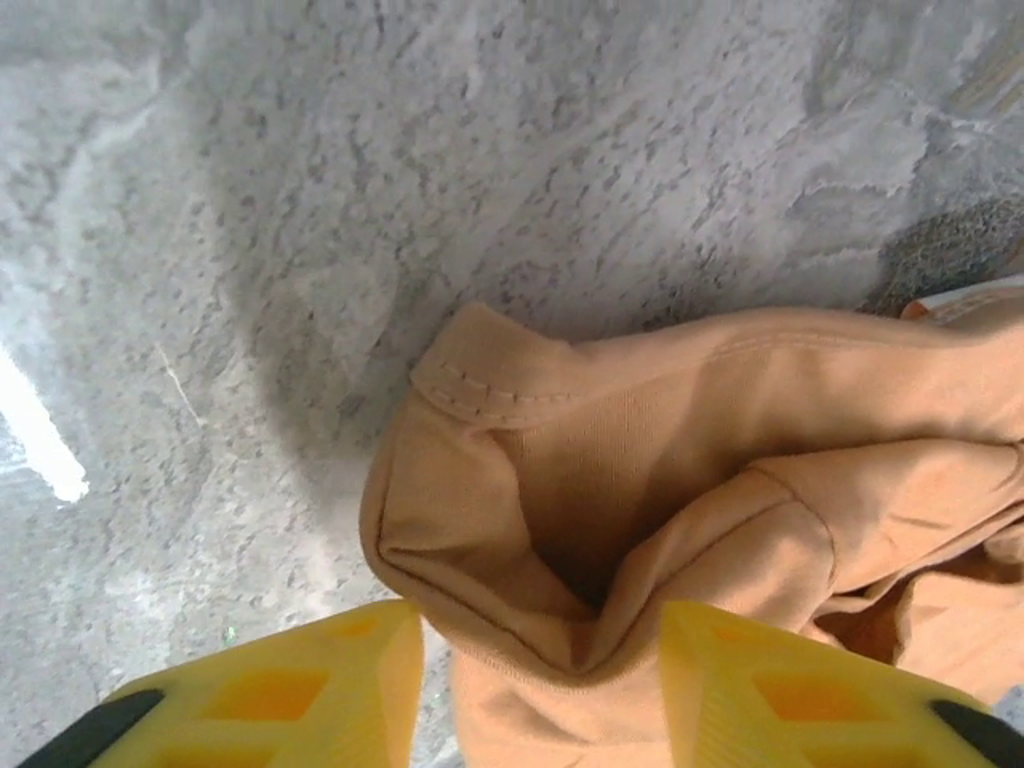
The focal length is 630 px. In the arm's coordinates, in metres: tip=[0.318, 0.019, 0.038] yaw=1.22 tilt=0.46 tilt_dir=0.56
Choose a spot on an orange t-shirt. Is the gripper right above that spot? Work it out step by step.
Orange t-shirt: pixel (672, 448)
Going straight down, the gripper lands at: (528, 621)
Offset right in the image ~ 0.032 m
Offset up in the image ~ 0.009 m
Image right, in the arm's axes = (cos(yaw), sin(yaw)) = (cos(1.22), sin(1.22)) = (0.344, 0.939)
Image up, in the arm's axes = (-sin(yaw), cos(yaw)) = (-0.939, 0.344)
Move = offset right * image right + offset up * image up = 0.032 * (0.344, 0.939) + 0.009 * (-0.939, 0.344) = (0.003, 0.033) m
Goal = tip + move = (0.318, 0.019) + (0.003, 0.033) = (0.321, 0.052) m
Length of the move = sqrt(0.003**2 + 0.033**2) = 0.033 m
Lined up (within 0.02 m)? 0.033 >= 0.02, so no
